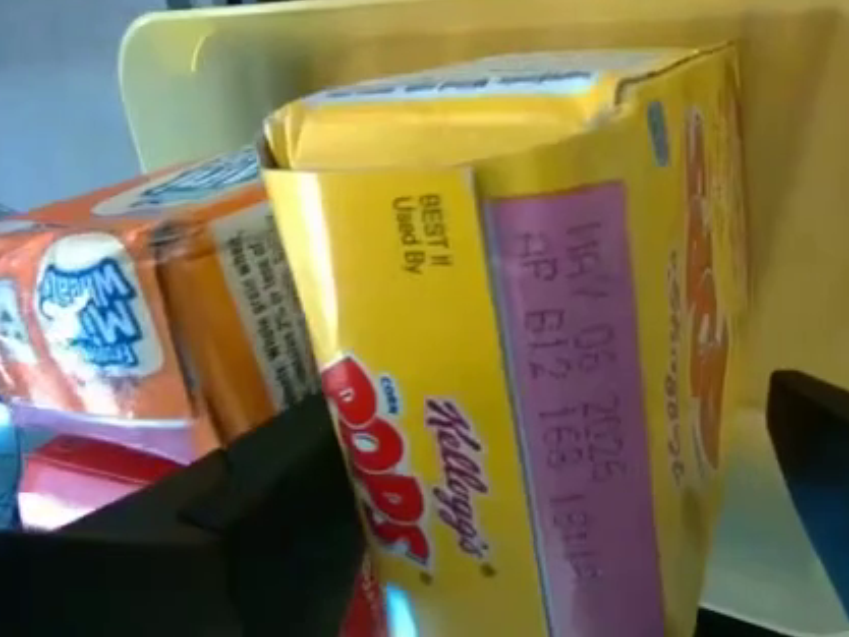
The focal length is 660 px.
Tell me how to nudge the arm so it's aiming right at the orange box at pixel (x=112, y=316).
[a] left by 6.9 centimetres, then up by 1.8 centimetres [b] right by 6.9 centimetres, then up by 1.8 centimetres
[a]
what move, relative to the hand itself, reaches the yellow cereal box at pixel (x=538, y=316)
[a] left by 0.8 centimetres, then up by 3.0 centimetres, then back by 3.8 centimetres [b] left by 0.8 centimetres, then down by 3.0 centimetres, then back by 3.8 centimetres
[a]
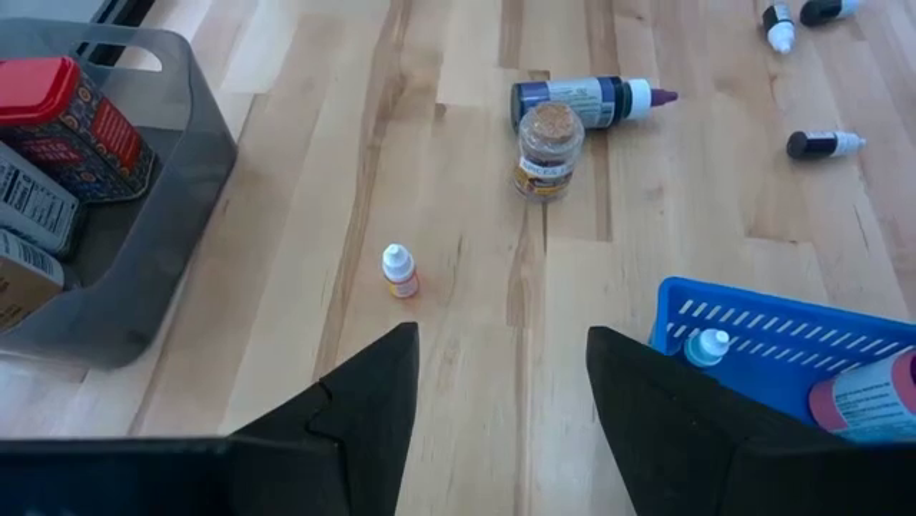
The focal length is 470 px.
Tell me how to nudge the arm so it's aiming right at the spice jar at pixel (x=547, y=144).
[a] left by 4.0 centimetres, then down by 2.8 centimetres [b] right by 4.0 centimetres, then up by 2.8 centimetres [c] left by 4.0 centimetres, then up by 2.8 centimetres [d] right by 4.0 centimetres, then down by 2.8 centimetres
[b]
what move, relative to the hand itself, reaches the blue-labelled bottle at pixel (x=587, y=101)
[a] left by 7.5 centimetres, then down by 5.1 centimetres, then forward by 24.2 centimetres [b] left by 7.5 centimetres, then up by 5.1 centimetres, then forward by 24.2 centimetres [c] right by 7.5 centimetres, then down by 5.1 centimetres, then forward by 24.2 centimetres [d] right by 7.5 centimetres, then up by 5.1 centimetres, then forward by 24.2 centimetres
[d]
